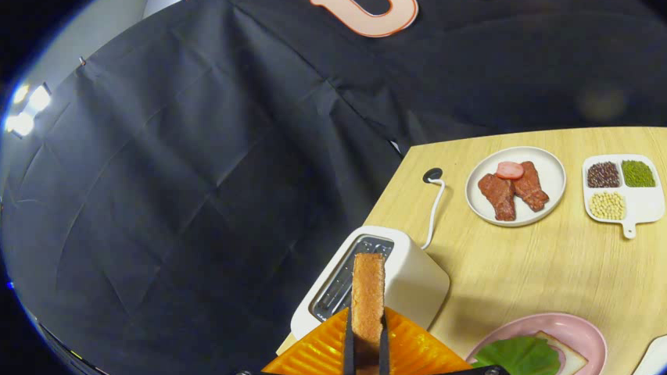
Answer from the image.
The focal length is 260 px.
Seen from the camera, the toaster at (399, 278) lies at a depth of 273 millimetres.
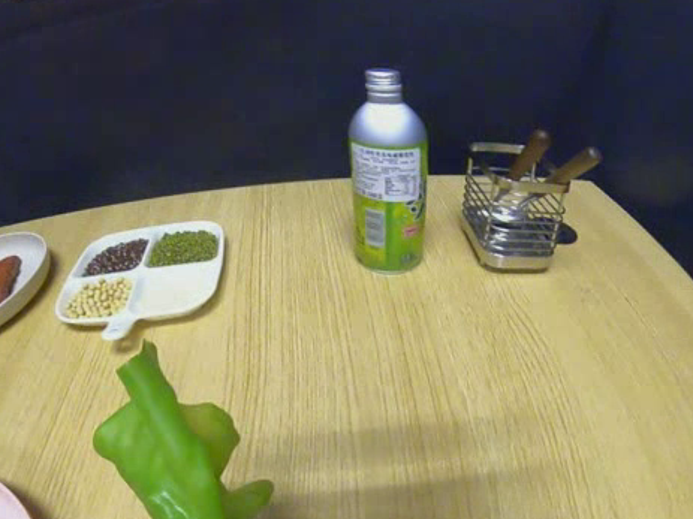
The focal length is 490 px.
Seen from the camera, the spot at pixel (135, 449) lies at a depth of 120 millimetres.
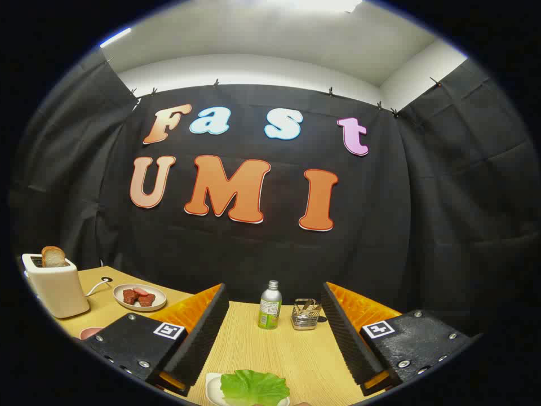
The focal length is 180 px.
Seen from the camera, the spot at pixel (374, 90) lies at a depth of 1152 millimetres.
